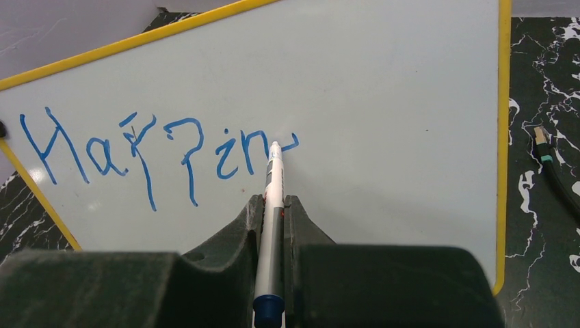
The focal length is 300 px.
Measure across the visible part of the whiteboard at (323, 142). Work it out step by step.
True size ~ 34.6 cm
Endpoints: (5, 142), (501, 142)
Size in the image = 501 - 5 = 496 px
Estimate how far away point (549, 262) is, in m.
0.28
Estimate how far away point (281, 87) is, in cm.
18.6
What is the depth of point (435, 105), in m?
0.18
